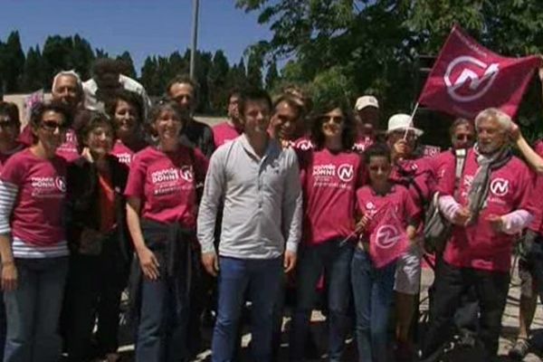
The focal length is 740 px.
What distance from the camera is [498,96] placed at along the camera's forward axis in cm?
532

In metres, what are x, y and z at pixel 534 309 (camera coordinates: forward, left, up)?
(5.79, -2.06, -1.01)

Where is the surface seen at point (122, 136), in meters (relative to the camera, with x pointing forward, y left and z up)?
(5.09, 1.03, 0.31)

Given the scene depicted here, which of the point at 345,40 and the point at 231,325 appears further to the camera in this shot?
the point at 345,40

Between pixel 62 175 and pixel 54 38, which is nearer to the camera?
pixel 62 175

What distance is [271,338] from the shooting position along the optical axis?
473cm

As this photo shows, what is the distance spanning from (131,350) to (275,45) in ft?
28.7

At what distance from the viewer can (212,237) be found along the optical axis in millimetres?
4449

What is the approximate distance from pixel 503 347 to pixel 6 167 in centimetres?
397

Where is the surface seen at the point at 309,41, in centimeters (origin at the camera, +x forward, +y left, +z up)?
(1253, -65, 237)

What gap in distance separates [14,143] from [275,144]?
1.63 meters

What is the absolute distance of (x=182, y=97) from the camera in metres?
5.29

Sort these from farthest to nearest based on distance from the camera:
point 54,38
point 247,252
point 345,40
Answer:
1. point 54,38
2. point 345,40
3. point 247,252

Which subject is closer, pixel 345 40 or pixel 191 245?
pixel 191 245

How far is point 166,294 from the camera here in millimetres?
4508

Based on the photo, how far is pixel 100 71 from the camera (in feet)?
19.6

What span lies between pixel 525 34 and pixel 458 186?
23.9 feet

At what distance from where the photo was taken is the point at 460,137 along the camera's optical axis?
5.43 metres

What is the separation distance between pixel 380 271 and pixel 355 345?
118 cm

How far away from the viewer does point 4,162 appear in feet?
14.8

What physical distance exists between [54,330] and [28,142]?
122cm

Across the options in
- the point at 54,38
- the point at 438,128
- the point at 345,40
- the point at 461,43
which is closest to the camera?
the point at 461,43

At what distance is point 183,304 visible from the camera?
455 centimetres
